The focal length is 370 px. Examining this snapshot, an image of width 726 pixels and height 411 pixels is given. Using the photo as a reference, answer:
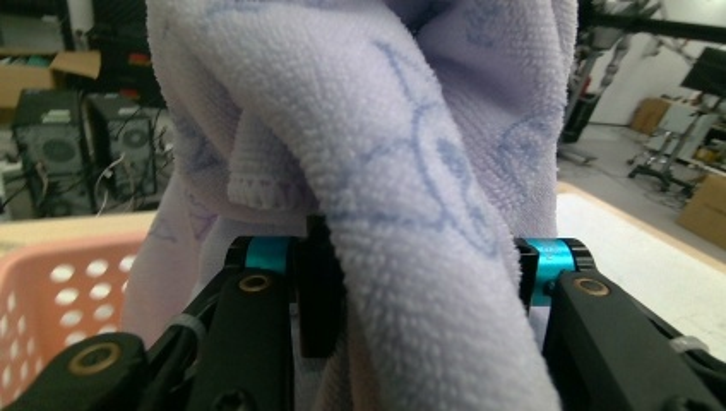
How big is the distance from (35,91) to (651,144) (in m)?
4.809

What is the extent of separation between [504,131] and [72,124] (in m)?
1.509

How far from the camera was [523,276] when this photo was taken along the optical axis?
8.3 centimetres

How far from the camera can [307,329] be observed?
82 millimetres

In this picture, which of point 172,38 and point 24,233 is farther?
point 24,233

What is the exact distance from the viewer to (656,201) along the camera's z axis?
2838mm

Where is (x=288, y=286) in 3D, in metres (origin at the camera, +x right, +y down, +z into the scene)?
(-0.015, 0.017, 0.078)

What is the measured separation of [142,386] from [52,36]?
249.6cm

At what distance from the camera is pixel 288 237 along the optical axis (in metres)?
0.085

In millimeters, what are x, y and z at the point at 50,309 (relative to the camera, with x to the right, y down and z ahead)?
(-168, 57, 198)

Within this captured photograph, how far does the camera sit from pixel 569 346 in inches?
2.62

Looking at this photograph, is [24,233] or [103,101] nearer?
[24,233]

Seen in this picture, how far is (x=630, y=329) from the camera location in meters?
0.060

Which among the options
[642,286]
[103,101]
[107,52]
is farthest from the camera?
[107,52]

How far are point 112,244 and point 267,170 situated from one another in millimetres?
178

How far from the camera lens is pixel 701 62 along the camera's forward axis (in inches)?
114.96

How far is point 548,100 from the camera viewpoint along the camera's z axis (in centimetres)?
8.1

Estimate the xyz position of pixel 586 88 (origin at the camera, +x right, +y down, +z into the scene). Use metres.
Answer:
(2.291, -1.181, 3.753)

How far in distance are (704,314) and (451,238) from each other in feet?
1.784

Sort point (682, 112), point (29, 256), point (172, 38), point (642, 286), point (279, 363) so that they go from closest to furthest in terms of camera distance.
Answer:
point (279, 363) → point (172, 38) → point (29, 256) → point (642, 286) → point (682, 112)

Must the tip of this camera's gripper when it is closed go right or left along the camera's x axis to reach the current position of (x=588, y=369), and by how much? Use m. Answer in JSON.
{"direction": "right", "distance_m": 0.025}

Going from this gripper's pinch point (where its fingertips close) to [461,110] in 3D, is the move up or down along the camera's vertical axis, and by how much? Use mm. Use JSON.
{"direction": "up", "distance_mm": 28}

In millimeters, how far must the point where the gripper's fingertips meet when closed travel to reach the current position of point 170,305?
79

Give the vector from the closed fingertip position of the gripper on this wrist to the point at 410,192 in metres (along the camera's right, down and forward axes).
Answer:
(-0.004, -0.008, -0.059)

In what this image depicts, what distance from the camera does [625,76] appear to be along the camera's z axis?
3938mm

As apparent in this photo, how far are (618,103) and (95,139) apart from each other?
4.752m

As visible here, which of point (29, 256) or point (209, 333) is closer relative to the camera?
point (209, 333)
